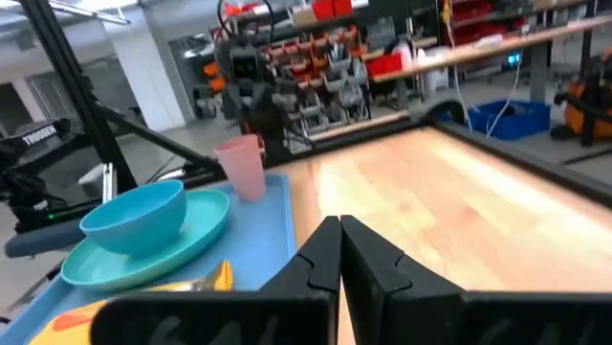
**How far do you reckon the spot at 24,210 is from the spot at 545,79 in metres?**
~3.42 m

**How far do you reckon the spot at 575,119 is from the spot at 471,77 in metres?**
~2.08 m

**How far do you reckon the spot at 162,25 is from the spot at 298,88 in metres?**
~5.17 m

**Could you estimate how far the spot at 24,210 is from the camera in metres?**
~0.69 m

